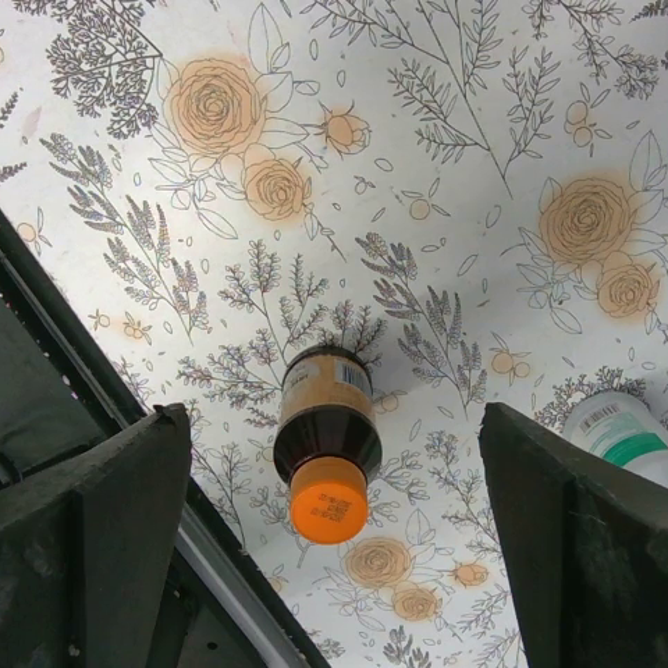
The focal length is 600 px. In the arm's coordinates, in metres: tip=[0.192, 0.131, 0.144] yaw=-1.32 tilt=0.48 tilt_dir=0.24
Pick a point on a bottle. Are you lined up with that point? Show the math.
Bottle: at (613, 427)
Where the gripper would land: (335, 264)
Gap right in the image ≈ 0.131 m
Gap up in the image ≈ -0.073 m
Image right, in the arm's axes = (cos(yaw), sin(yaw)) = (cos(-1.32), sin(-1.32)) = (0.248, -0.969)
Image up, in the arm's axes = (-sin(yaw), cos(yaw)) = (0.969, 0.248)
Move = gap right × image right + gap up × image up = 0.131 × (0.248, -0.969) + (-0.073) × (0.969, 0.248) = (-0.038, -0.145) m
Target = tip + move = (0.192, 0.131) + (-0.038, -0.145) = (0.154, -0.014) m
Length of the move = √((-0.038)² + (-0.145)²) = 0.150 m
Lined up (within 0.02 m)? 0.150 ≥ 0.02, so no
